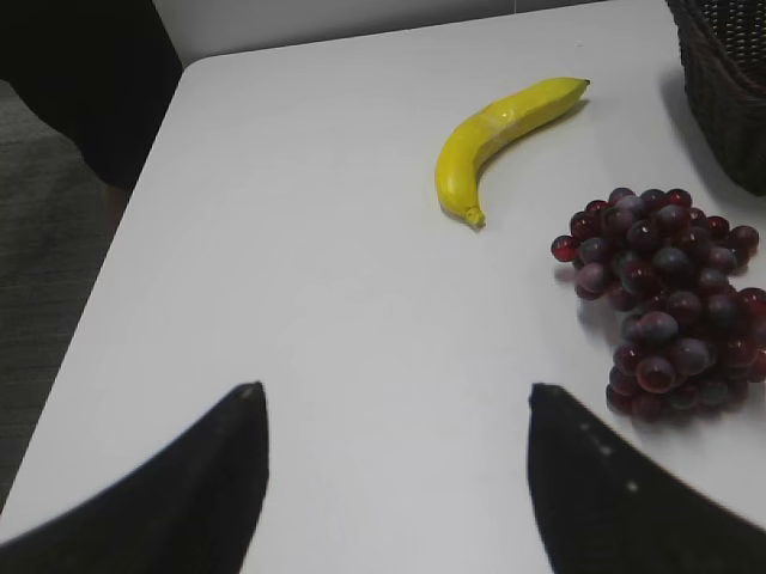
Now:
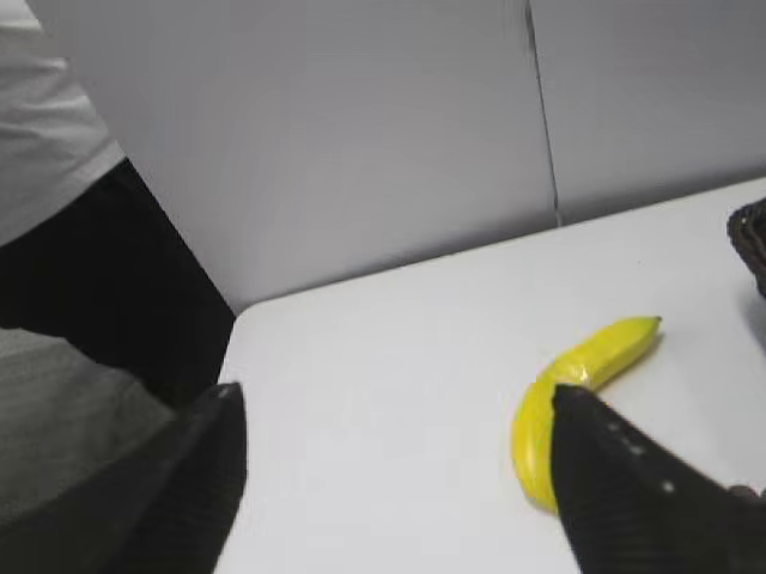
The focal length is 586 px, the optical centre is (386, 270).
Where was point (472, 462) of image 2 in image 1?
[400, 185]
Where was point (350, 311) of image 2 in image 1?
[299, 67]
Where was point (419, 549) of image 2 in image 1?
[344, 242]
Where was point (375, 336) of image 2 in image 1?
[322, 89]
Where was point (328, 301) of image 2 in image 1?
[278, 58]
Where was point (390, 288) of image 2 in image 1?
[341, 52]
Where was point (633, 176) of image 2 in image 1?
out of view
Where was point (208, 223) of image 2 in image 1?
out of view
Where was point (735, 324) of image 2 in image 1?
[651, 97]
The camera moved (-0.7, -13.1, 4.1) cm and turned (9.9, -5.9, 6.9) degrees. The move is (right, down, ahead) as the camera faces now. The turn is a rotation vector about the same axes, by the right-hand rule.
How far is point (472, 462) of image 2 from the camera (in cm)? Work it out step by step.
In image 1: (400, 185)
Lens distortion: small
Without the rotation = (400, 185) rotated by (-9.9, 5.9, -6.9) degrees = (456, 282)
Disparity in y = 282 - 462 = -180 px
Pixels from centre = 282 - 270 = 12 px
Depth = (focal length · move down - pixels from centre · move ahead) / disparity = (586 · (-13.1) - 12 · 4.1) / (-180) = (-7676.6 - 49.2) / (-180) = -7725.8 / (-180) = 42.9 cm
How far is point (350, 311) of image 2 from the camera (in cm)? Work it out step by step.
In image 1: (299, 67)
Lens distortion: small
Without the rotation = (299, 67) rotated by (-9.9, 5.9, -6.9) degrees = (346, 184)
Disparity in y = 184 - 311 = -127 px
Pixels from centre = 184 - 270 = -86 px
Depth = (focal length · move down - pixels from centre · move ahead) / disparity = (586 · (-13.1) - (-86) · 4.1) / (-127) = (-7676.6 - (-352.6)) / (-127) = -7324 / (-127) = 57.7 cm
